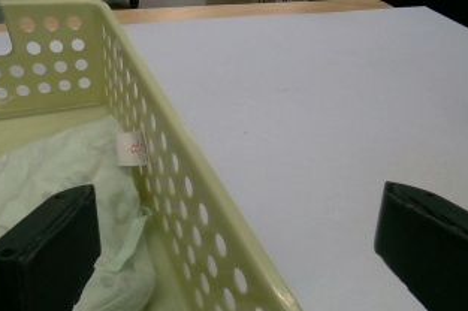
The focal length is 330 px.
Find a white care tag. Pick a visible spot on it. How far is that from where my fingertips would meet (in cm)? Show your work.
Where the fingertips would meet: pixel (229, 201), depth ~ 11.4 cm
White care tag: pixel (132, 153), depth ~ 19.0 cm
Ahead = object depth - fingertip depth = 19.0 - 11.4 = 7.6 cm
Right of the fingertips ~ -5.1 cm
Down from the fingertips ~ -2.3 cm
Distance = sqrt(ahead**2 + right**2 + down**2) = sqrt(7.6**2 + (-5.1)**2 + (-2.3)**2) = 9.4 cm
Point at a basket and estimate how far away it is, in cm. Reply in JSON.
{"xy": [71, 78], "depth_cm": 25.2}
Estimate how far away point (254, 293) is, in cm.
10.5
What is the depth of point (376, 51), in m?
0.422
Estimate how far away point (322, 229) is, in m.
0.218
